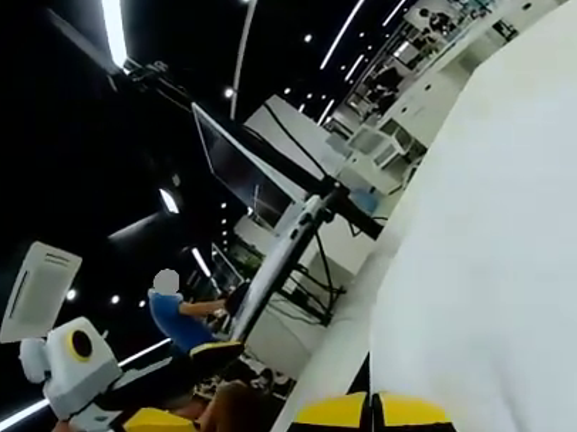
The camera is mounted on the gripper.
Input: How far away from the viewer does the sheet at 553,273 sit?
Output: approximately 4.7 in
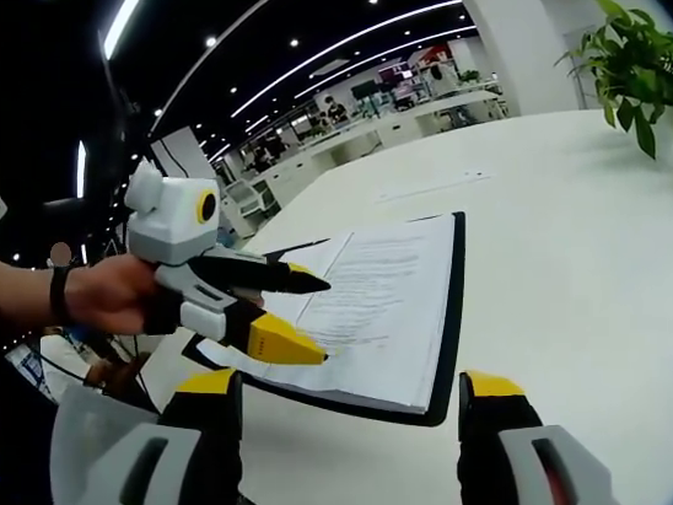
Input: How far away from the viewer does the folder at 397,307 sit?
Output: approximately 10.5 in
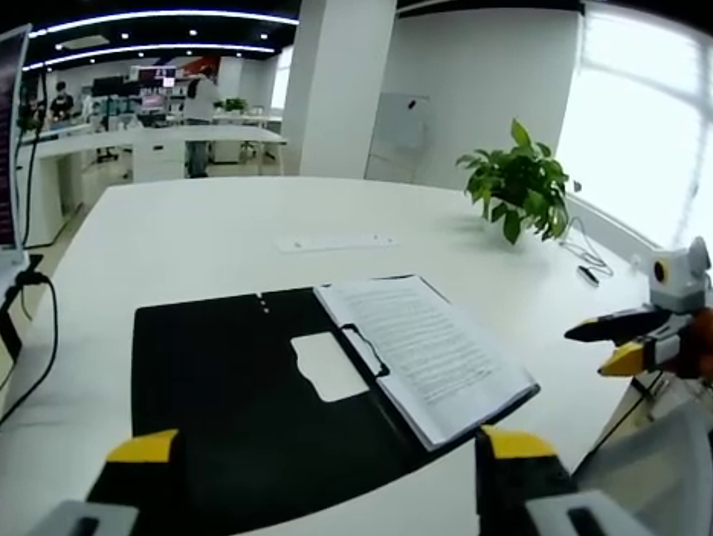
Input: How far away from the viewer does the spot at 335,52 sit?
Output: approximately 96.3 in
